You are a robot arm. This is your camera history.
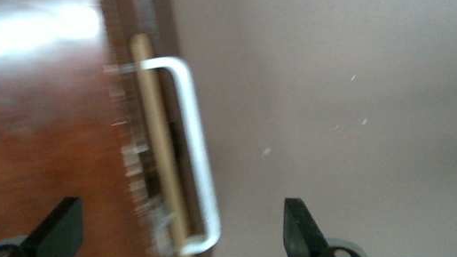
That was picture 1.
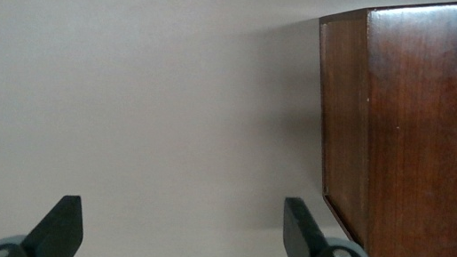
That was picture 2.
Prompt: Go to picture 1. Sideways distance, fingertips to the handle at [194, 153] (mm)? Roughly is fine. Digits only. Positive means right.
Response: 2

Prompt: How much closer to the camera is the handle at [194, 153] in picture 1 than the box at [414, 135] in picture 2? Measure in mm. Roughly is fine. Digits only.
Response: 140

